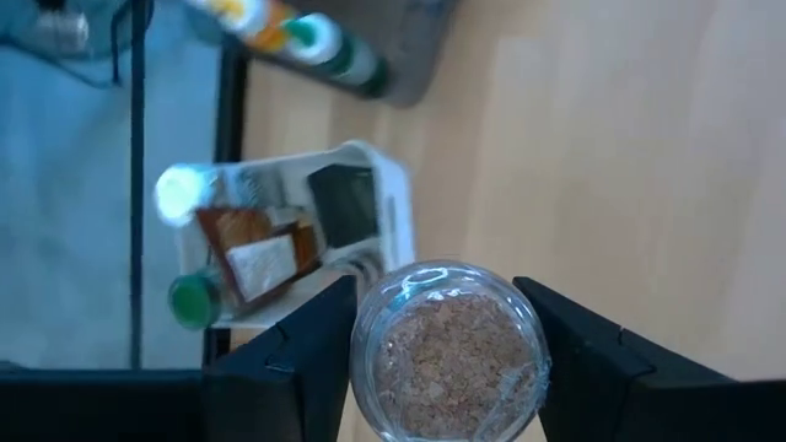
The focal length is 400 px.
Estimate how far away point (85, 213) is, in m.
1.406
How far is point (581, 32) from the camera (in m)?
0.292
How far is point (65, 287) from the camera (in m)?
1.494
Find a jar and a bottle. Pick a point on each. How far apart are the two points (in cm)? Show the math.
Jar: at (448, 364), depth ≈ 7.2 cm
Bottle: at (323, 47), depth ≈ 26.1 cm
Difference across the image ≈ 15.4 cm
Depth difference = 26.1 − 7.2 = 18.9 cm
Distance = √(difference across the image² + depth difference²) = √(15.4² + 18.9²) = 24.4 cm
